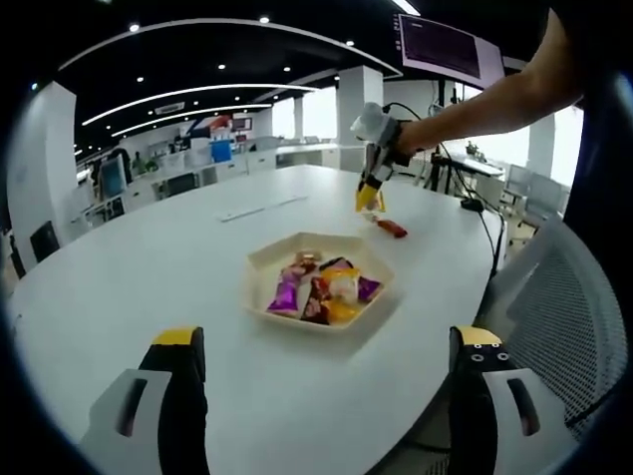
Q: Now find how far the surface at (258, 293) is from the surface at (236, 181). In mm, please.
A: That's roughly 884 mm.
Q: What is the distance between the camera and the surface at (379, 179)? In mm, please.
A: That's 377 mm.
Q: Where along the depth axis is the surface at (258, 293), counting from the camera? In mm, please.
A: Maybe 275 mm.
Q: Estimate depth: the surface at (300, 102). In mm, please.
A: Looks like 5199 mm.
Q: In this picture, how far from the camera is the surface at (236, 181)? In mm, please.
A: It's roughly 1008 mm from the lens.
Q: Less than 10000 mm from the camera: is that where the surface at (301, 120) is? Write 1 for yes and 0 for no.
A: 1
